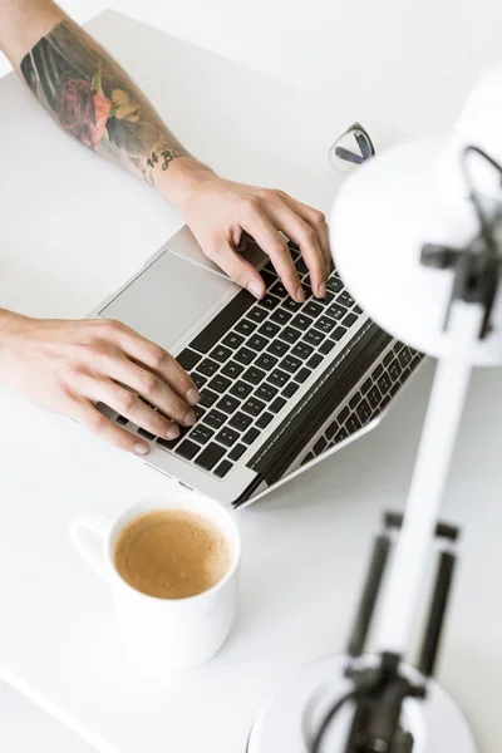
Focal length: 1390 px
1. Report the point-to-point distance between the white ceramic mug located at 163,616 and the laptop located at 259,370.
Just about 267 mm.
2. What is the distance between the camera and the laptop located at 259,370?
That's 1130 mm.
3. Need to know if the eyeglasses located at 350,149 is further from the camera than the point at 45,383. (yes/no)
Yes
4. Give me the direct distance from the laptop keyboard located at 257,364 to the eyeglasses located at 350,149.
Straight line: 311 mm.
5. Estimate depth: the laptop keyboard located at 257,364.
Looks like 1134 mm.
